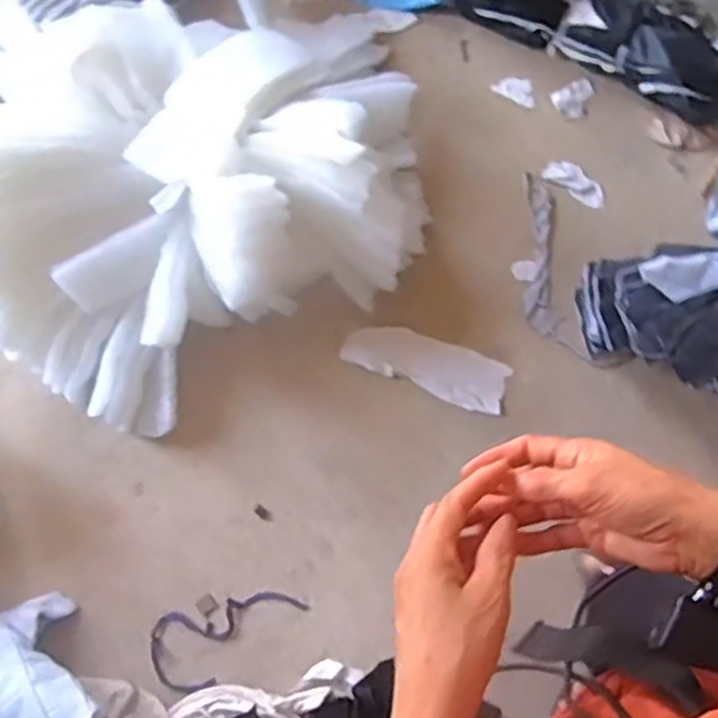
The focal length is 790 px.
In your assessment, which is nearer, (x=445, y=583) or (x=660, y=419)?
(x=445, y=583)

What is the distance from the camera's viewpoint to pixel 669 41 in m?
1.407

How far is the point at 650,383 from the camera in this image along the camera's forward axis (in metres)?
1.344

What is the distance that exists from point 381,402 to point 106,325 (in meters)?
0.474

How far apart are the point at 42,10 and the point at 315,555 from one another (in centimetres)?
113.9

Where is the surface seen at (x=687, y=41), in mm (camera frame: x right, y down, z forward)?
(623, -599, 1442)

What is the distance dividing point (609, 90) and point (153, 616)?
1.270 meters

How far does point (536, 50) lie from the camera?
154.1 centimetres

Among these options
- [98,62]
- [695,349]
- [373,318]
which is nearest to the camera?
[695,349]

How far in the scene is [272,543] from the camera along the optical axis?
135.8cm

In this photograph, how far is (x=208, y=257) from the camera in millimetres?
1276

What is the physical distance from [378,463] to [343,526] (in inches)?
4.74

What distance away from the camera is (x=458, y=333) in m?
1.446

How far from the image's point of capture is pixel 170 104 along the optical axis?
1297 millimetres

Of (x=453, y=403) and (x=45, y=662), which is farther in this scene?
(x=453, y=403)

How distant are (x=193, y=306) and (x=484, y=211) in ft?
1.824

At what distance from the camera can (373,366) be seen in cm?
141.8

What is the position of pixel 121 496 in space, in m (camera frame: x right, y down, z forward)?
(-0.402, 0.238, 1.415)

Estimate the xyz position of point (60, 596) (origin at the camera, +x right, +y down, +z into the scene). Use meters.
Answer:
(-0.490, 0.397, 1.378)

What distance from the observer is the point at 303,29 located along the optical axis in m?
1.548

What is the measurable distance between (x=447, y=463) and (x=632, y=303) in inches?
16.22

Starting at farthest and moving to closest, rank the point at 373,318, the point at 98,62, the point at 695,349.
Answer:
the point at 373,318 > the point at 98,62 > the point at 695,349
